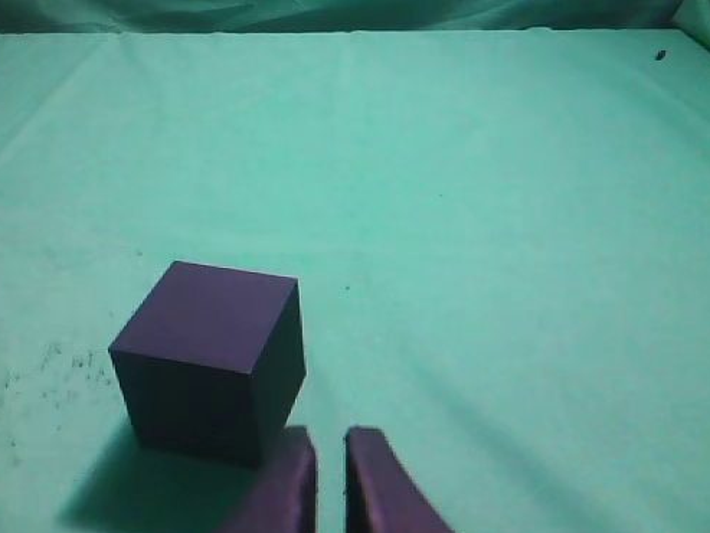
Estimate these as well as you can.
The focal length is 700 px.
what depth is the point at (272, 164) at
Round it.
roughly 46 cm
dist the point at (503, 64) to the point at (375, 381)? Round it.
roughly 36 cm
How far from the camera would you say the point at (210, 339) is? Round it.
roughly 25 cm
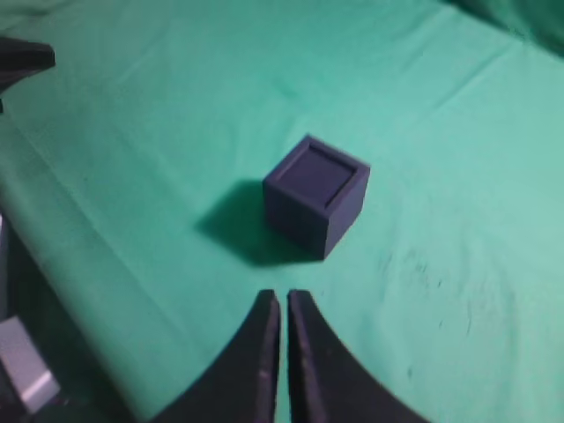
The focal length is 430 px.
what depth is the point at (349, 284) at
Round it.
roughly 45 cm
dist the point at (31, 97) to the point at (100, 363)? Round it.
roughly 44 cm
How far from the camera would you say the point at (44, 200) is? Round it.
roughly 53 cm
